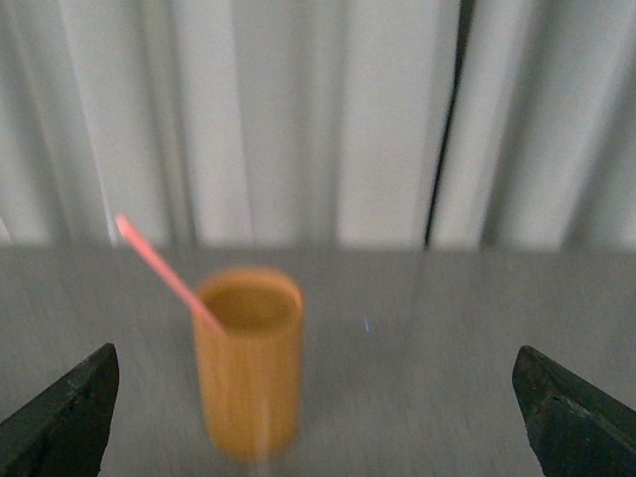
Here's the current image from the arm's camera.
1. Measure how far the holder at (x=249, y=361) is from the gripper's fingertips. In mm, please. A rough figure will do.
221 mm
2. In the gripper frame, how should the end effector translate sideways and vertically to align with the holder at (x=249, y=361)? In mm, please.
21 mm left / 151 mm down
